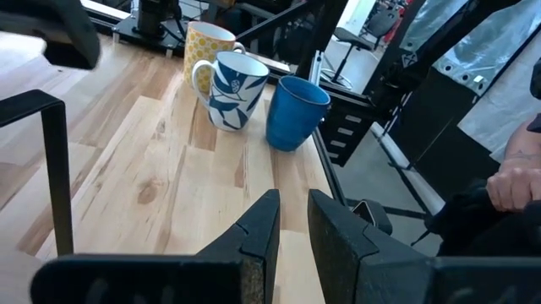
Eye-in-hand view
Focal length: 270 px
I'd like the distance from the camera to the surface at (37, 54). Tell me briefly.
Somewhere near 43.4cm.
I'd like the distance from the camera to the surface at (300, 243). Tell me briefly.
Somewhere near 32.5cm.
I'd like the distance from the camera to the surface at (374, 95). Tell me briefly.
Somewhere near 75.8cm.
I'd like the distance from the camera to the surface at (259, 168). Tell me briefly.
Somewhere near 40.6cm.
